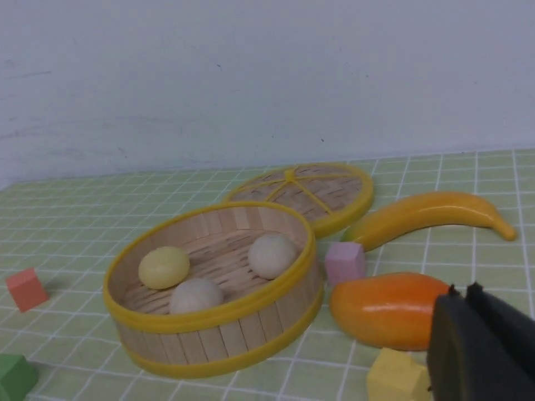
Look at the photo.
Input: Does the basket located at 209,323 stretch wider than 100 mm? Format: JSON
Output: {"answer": true}
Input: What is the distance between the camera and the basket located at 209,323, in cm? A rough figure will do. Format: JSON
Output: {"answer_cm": 44}
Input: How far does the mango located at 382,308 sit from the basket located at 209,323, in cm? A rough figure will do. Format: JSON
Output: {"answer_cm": 15}
